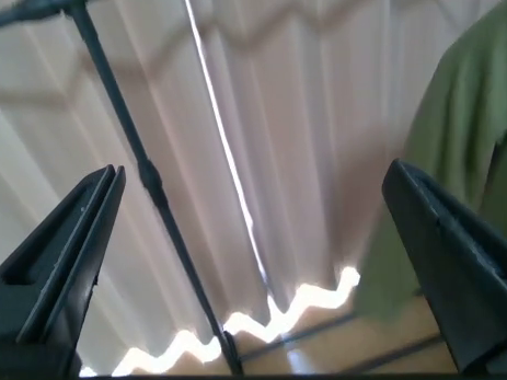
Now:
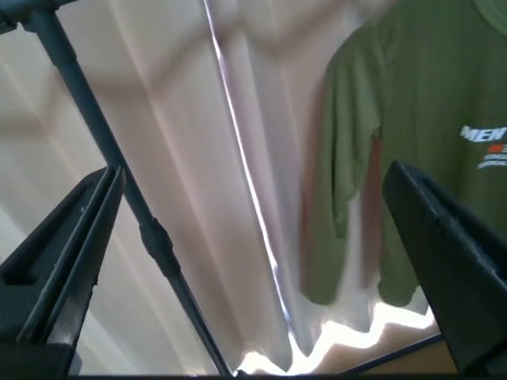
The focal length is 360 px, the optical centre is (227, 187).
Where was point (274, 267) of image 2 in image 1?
[249, 224]
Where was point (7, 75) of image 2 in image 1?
[40, 54]
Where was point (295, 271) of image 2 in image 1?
[268, 229]
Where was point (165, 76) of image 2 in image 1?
[158, 58]
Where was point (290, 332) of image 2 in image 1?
[269, 293]
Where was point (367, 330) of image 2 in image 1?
[335, 288]
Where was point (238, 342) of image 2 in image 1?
[222, 303]
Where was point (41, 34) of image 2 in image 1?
[74, 18]
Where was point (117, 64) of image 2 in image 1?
[122, 48]
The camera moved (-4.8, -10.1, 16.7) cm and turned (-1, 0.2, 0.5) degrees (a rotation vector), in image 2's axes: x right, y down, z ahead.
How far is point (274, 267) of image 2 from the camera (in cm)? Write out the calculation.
Match in image 1: (249, 224)
Lens distortion: small
With the camera's turn undone = (249, 224) rotated by (1, -0.2, -0.5) degrees = (248, 217)
Disparity in y = 217 - 267 = -50 px
Pixels from centre = 217 - 187 = 30 px
Depth = (focal length * move down - pixels from centre * move ahead) / disparity = (360 * (-10.1) - 30 * 16.7) / (-50) = (-3636 - 501) / (-50) = -4137 / (-50) = 82.7 cm
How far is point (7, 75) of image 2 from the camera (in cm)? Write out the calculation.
Match in image 1: (40, 54)
Lens distortion: small
With the camera's turn undone = (40, 54) rotated by (1, -0.2, -0.5) degrees = (36, 48)
Disparity in x = 36 - 7 = 29 px
Pixels from centre = 36 - 227 = -191 px
Depth = (focal length * move right - pixels from centre * move ahead) / disparity = (360 * (-4.8) - (-191) * 16.7) / 29 = (-1728 - (-3189.7)) / 29 = 1461.7 / 29 = 50.4 cm
